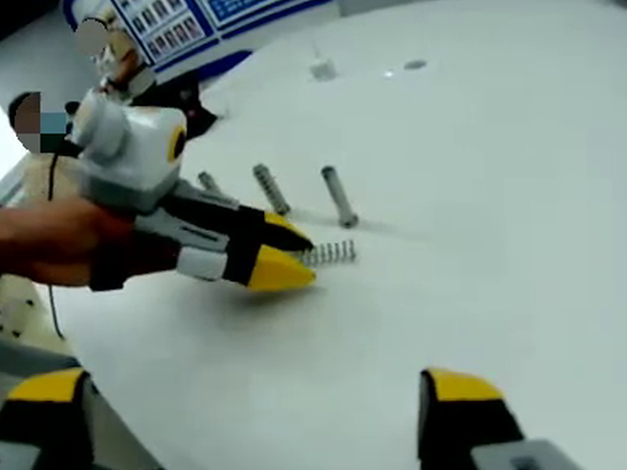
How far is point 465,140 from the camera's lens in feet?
1.024

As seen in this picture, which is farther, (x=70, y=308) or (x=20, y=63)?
(x=20, y=63)

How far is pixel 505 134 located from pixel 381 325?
0.233 m

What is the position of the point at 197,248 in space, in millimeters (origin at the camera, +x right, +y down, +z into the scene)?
(-74, 9, 209)

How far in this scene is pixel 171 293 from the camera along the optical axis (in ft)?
1.035

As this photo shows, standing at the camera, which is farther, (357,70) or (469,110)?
(357,70)

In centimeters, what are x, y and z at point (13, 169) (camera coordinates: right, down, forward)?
(-359.2, -76.3, 285.2)

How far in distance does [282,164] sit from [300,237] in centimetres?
16.4

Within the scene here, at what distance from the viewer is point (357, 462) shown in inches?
6.13

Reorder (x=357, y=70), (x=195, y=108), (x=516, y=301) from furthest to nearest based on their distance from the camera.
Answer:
(x=195, y=108) → (x=357, y=70) → (x=516, y=301)

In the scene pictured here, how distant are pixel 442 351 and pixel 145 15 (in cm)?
375.3

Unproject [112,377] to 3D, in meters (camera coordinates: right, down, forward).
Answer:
(-0.182, 0.139, 0.257)

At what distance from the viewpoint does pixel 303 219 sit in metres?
0.322

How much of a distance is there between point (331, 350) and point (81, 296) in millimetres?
362

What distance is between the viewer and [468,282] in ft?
0.691

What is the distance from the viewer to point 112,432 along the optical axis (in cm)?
101.8

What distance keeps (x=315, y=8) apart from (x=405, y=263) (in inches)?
96.11

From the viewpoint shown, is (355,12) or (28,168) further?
(355,12)

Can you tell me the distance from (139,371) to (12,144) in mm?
4455

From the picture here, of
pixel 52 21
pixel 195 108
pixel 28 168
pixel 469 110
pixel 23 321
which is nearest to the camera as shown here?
pixel 469 110

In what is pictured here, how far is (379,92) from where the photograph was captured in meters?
0.461

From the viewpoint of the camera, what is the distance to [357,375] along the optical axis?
0.196 meters

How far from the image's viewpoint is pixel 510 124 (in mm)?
301
